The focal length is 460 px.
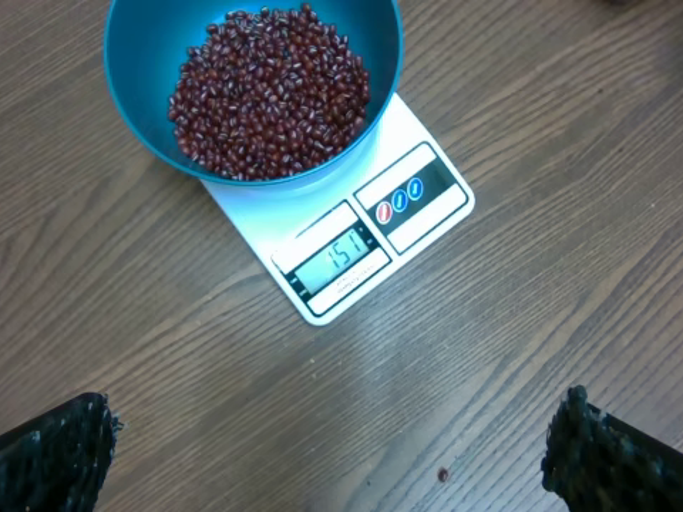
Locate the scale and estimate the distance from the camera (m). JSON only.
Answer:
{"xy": [430, 178], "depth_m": 0.337}

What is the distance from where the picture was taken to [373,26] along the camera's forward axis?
294mm

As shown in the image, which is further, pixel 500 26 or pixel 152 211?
pixel 500 26

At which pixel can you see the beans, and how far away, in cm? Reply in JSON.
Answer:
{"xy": [269, 93], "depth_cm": 31.0}

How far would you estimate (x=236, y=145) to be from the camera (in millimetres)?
293

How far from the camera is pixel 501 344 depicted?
341 millimetres

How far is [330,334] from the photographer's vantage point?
33.9cm

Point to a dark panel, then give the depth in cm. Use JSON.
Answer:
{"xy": [400, 199], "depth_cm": 33.5}

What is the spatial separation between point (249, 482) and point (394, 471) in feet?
0.338

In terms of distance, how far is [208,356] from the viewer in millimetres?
335

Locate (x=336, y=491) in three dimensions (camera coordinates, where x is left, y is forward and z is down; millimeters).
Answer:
(4, 324, 166)

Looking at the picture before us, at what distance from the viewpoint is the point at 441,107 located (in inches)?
14.38

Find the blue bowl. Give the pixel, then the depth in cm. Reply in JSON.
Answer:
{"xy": [133, 101], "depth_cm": 26.7}

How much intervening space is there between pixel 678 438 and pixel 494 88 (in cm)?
29.7

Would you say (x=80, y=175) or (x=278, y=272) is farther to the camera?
(x=80, y=175)

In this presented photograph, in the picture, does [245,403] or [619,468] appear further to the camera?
[245,403]

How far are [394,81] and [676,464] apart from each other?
0.235m

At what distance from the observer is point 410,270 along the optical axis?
0.347 meters

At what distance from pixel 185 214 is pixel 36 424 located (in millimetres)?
287

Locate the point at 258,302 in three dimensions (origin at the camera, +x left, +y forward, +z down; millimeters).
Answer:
(61, 341, 34)

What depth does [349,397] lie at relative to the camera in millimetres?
333
